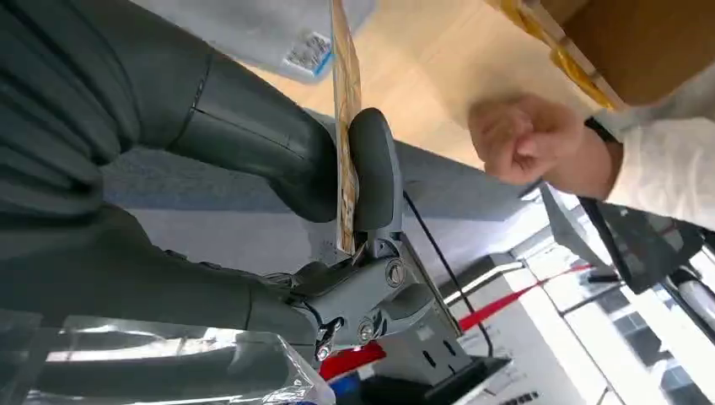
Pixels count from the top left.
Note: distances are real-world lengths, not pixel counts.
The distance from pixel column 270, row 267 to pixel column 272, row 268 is 3.9 cm.
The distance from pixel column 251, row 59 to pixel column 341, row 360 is 98.4 cm.
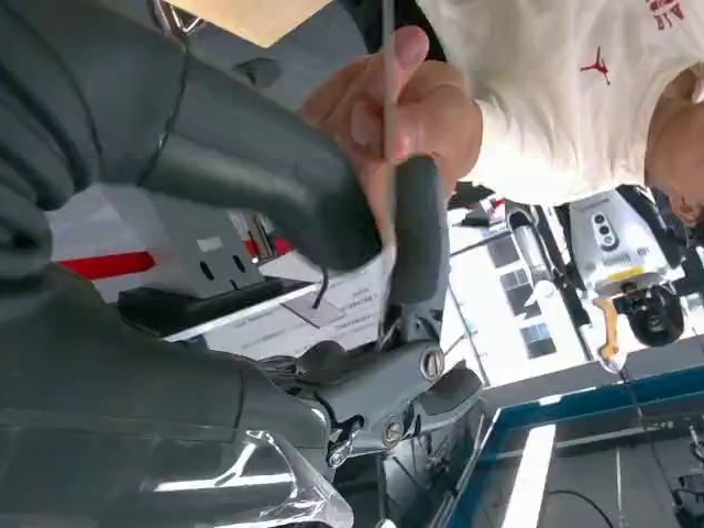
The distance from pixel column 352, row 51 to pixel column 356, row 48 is 2.4 cm.
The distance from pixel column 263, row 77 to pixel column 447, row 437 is 266.1 cm.
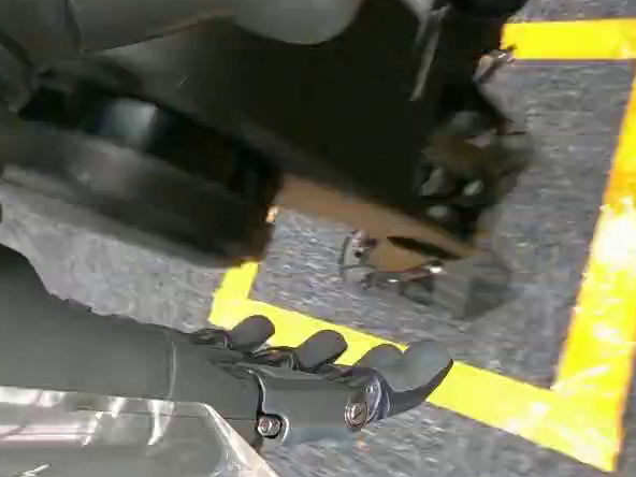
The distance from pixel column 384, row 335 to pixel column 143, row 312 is 55.6 cm.
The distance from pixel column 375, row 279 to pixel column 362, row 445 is 28.6 cm.
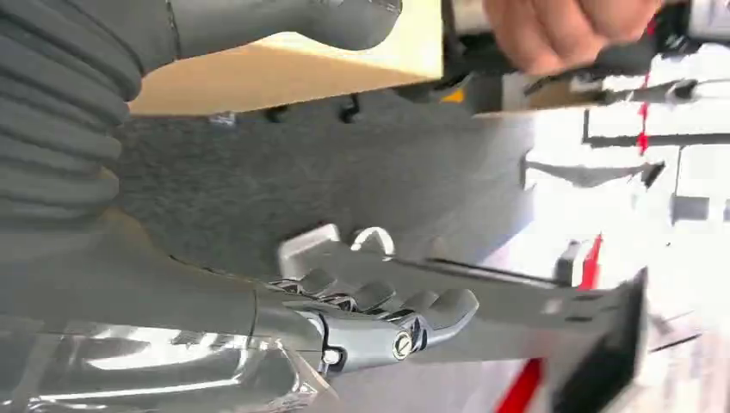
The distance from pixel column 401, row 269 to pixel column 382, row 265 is 8.1 cm.
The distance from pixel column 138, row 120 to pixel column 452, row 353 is 104.9 cm.
